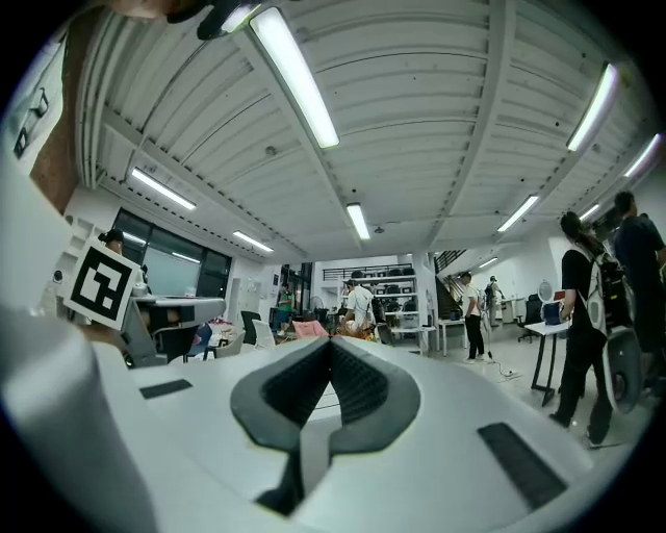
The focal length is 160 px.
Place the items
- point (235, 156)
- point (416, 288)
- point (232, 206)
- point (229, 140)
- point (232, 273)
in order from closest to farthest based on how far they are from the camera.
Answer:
point (229, 140) < point (235, 156) < point (232, 206) < point (416, 288) < point (232, 273)

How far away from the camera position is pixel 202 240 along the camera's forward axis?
3626 mm

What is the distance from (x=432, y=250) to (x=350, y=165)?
131.62 inches

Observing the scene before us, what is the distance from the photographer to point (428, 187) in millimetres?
2100

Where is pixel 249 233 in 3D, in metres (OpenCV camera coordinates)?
(-2.157, -0.722, 3.760)

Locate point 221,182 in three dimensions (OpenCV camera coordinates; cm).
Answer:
(-177.6, -125.8, 204.3)

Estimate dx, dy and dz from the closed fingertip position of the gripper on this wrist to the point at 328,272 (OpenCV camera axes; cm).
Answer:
(-16.7, 37.4, 617.5)

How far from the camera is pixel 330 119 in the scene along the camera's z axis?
102.1cm

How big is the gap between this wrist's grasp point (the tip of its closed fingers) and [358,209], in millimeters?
2266

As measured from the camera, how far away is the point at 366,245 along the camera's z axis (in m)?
4.253

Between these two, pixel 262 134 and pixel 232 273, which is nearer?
pixel 262 134

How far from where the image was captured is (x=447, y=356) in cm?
263.1

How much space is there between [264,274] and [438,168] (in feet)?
18.124

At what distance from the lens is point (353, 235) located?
133.33 inches

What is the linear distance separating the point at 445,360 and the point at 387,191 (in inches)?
134.50

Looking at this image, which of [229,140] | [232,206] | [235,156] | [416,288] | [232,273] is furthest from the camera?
[232,273]

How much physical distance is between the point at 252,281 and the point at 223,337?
3.054m

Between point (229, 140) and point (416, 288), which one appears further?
point (416, 288)

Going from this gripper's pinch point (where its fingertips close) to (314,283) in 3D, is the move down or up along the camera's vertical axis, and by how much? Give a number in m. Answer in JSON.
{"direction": "down", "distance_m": 0.821}

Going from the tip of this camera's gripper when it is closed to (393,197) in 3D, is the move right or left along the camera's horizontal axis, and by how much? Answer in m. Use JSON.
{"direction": "right", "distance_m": 1.018}

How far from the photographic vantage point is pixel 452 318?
2.949m

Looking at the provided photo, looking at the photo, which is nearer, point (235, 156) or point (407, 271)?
point (235, 156)

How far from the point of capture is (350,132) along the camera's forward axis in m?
1.420

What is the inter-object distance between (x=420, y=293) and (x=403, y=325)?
0.936m

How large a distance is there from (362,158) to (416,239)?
2870 mm

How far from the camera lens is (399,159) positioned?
5.586 feet

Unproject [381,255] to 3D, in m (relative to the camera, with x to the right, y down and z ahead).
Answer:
(1.358, -0.168, 4.262)
